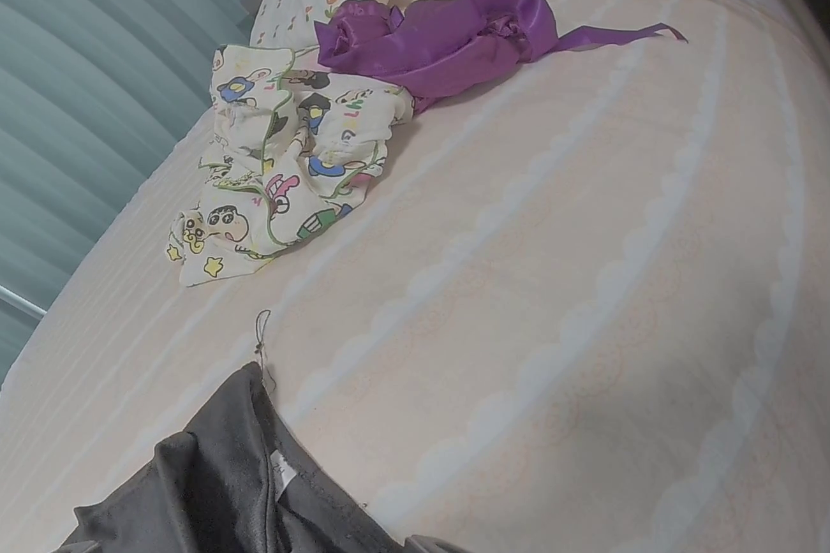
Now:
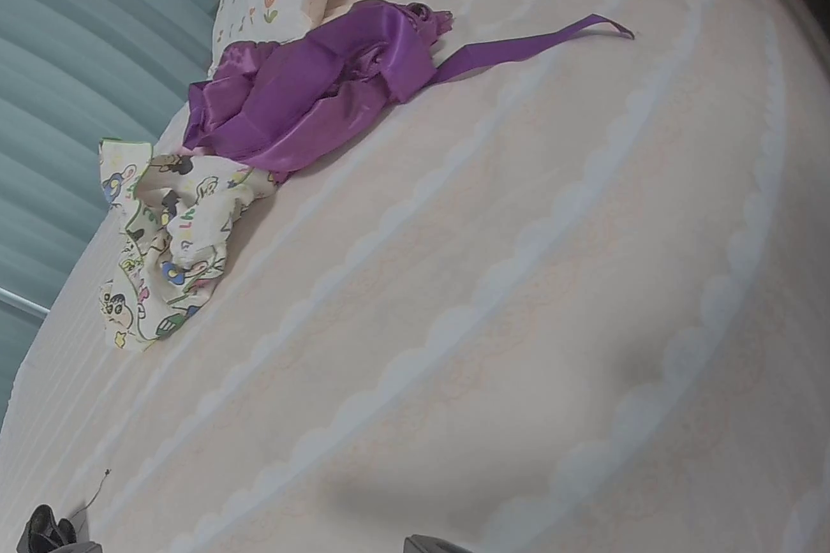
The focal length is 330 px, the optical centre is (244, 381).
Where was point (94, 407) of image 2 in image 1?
[162, 356]
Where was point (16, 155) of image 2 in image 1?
[32, 144]
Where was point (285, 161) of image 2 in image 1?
[436, 85]
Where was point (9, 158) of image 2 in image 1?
[25, 146]
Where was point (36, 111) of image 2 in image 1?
[59, 101]
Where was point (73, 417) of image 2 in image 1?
[118, 380]
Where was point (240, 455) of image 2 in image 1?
[518, 314]
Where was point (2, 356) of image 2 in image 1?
out of view
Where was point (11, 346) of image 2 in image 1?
[2, 350]
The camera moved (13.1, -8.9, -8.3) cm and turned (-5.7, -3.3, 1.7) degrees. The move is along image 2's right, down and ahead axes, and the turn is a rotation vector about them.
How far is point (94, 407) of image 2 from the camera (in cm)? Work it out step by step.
Same point in image 1: (162, 356)
Lens distortion: too large to triangulate
Estimated depth ≈ 40.6 cm
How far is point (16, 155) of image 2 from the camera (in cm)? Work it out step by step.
Same point in image 1: (32, 144)
Lens distortion: too large to triangulate
Estimated depth ≈ 107.9 cm
